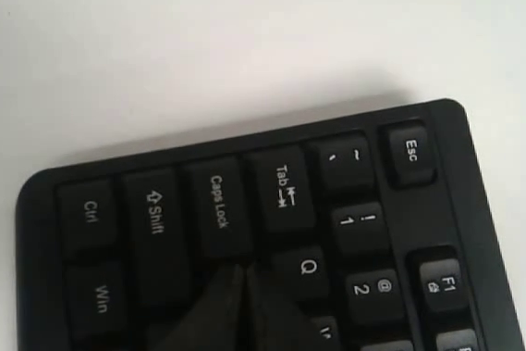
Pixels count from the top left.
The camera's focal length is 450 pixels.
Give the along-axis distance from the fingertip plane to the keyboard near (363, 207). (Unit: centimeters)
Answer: Close to 1.9 centimeters.
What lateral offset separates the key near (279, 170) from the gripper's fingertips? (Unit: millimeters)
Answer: Roughly 11 millimeters right for the key near (279, 170).
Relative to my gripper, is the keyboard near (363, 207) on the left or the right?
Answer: Right, judging by the image.
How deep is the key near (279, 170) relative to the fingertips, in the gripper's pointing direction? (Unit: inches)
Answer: Around 1.0 inches forward.
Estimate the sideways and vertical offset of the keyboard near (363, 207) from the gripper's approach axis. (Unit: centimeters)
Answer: It's 3.4 centimeters right and 2.4 centimeters up.
